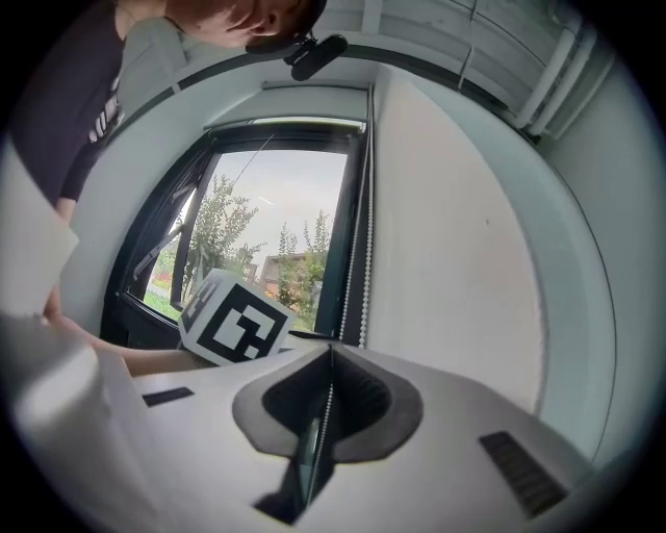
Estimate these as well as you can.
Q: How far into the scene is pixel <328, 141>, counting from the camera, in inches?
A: 20.6 inches
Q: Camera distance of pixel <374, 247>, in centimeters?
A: 28.1 centimeters
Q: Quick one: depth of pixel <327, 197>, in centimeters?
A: 53.3 centimeters
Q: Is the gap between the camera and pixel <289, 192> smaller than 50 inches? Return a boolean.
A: true
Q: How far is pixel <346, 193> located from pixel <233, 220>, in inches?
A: 17.8 inches
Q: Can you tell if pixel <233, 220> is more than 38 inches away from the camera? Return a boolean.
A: false
